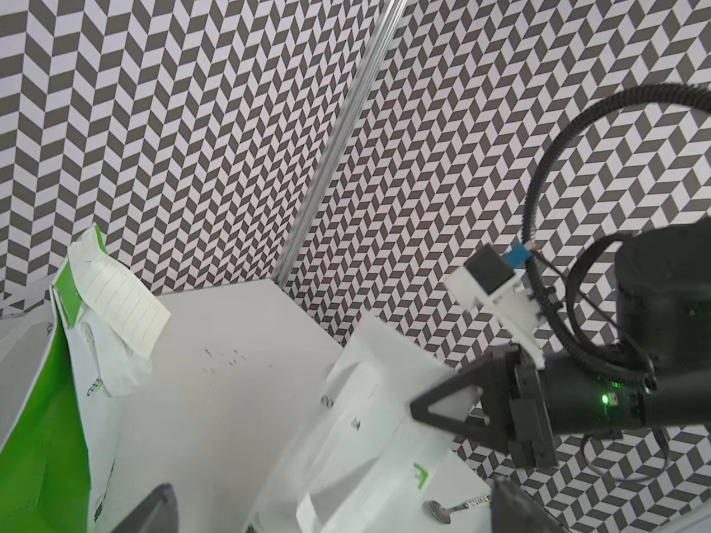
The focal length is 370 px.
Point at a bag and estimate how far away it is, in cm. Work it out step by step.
Position in the image: (338, 499)
Endpoints: (290, 443), (417, 507)
Span in the image = sqrt((417 - 290)^2 + (507 - 443)^2) = 142 px
True span ≈ 11.5 cm
Depth = focal length * true span / span in the image = 370 * 11.5 / 142 = 30.0 cm
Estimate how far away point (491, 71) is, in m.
0.683
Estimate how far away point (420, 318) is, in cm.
81.6
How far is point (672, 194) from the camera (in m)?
0.565
